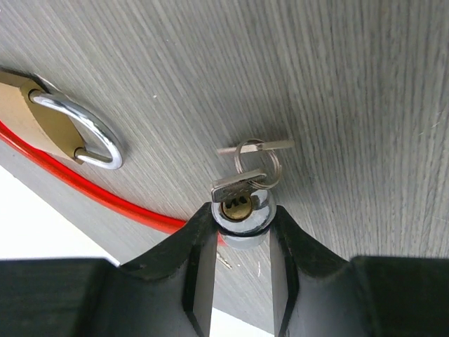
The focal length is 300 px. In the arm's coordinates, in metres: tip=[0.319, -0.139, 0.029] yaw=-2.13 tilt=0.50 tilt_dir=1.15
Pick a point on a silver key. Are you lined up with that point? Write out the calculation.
Silver key: pixel (231, 187)
Going straight down, the gripper lands at: (253, 187)
Error right in the image ≈ 0.000 m
Error up in the image ≈ 0.027 m
Image right, in the arm's axes = (cos(yaw), sin(yaw)) = (cos(-2.13), sin(-2.13)) = (-0.531, -0.848)
Image up, in the arm's axes = (-sin(yaw), cos(yaw)) = (0.848, -0.531)
Move = error right * image right + error up * image up = 0.000 * (-0.531, -0.848) + 0.027 * (0.848, -0.531) = (0.023, -0.014) m
Goal = tip + move = (0.319, -0.139) + (0.023, -0.014) = (0.342, -0.153) m
Distance to move = sqrt(0.023^2 + (-0.014)^2) = 0.027 m
Lined up (within 0.02 m)? 0.027 >= 0.02, so no
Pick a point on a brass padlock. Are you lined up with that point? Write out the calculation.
Brass padlock: pixel (40, 124)
Going straight down, the gripper lands at: (253, 187)
Error right in the image ≈ -0.132 m
Error up in the image ≈ 0.002 m
Image right, in the arm's axes = (cos(yaw), sin(yaw)) = (cos(-2.13), sin(-2.13)) = (-0.531, -0.848)
Image up, in the arm's axes = (-sin(yaw), cos(yaw)) = (0.848, -0.531)
Move = error right * image right + error up * image up = -0.132 * (-0.531, -0.848) + 0.002 * (0.848, -0.531) = (0.072, 0.111) m
Goal = tip + move = (0.319, -0.139) + (0.072, 0.111) = (0.391, -0.028) m
Distance to move = sqrt(0.072^2 + 0.111^2) = 0.132 m
Lined up (within 0.02 m)? 0.132 >= 0.02, so no
